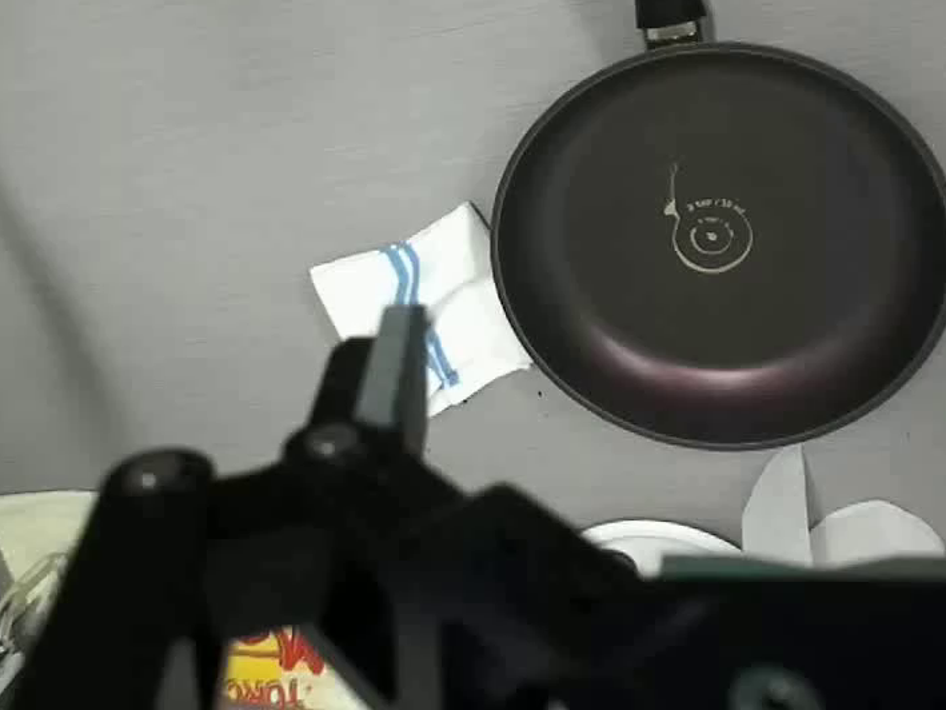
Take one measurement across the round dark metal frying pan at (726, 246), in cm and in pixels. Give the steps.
Actual span ≈ 25.5 cm
Opposite edges: (493, 258), (777, 48)
Span in pixels = √((777 - 493)² + (258 - 48)²) = 353 px
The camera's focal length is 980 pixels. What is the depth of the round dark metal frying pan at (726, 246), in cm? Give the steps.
Distance = focal length · actual span / span in pixels = 980 · 25.5 / 353 = 70.8 cm
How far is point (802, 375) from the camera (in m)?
0.749
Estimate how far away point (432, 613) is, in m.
0.095
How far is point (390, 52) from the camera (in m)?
0.740
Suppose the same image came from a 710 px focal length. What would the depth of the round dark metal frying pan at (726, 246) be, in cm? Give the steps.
Distance = focal length · actual span / span in pixels = 710 · 25.5 / 353 = 51.3 cm
